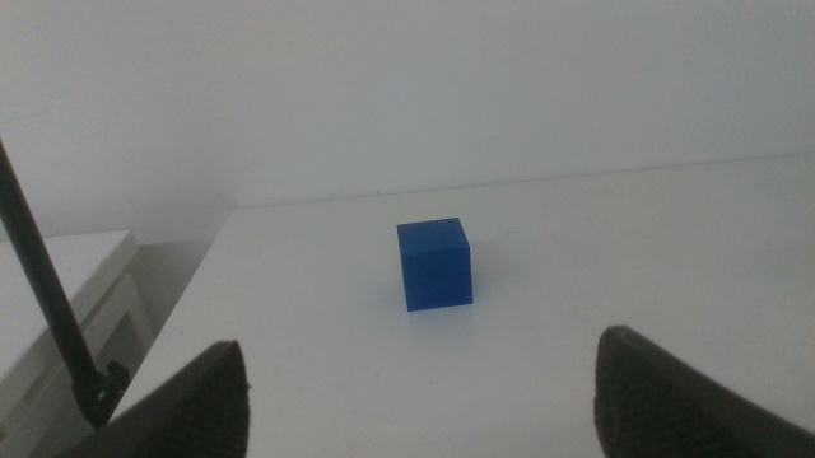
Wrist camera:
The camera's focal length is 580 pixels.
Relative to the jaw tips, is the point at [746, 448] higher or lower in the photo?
Lower.
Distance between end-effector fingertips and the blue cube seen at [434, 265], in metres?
0.300 m.
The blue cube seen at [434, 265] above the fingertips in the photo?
Yes.
